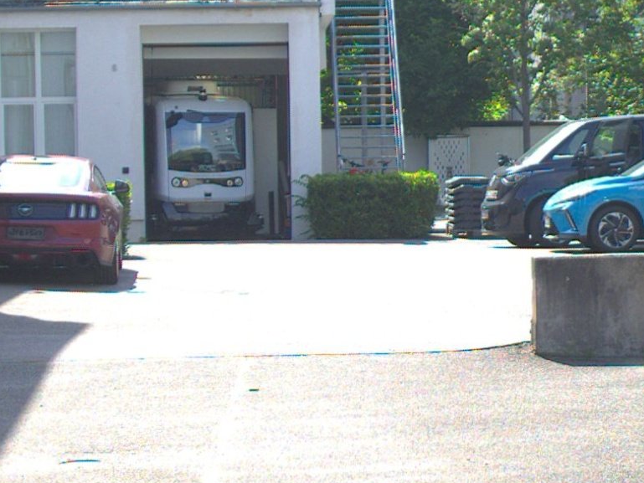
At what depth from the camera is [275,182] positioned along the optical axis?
1944 inches

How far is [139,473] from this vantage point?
1397 cm

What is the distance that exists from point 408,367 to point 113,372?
6.27 ft

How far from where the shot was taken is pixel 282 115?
5210 cm

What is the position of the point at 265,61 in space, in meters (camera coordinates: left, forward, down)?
(1.05, 53.21, -3.32)

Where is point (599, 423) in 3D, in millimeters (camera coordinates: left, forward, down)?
(-1474, 15238, 962)

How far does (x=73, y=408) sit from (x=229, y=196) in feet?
107

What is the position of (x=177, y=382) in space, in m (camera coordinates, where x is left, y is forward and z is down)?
(0.91, 18.07, 0.88)

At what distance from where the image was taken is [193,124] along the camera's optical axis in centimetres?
4917

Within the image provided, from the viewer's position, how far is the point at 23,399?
56.8 ft

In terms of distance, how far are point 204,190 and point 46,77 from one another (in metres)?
3.34

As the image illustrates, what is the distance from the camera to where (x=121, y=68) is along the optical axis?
156ft

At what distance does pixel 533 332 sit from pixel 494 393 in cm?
582

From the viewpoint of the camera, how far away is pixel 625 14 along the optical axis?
182 feet

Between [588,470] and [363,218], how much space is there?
32.4m

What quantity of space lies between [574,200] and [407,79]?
1697 centimetres

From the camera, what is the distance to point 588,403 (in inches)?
638

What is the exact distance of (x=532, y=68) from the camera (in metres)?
54.4
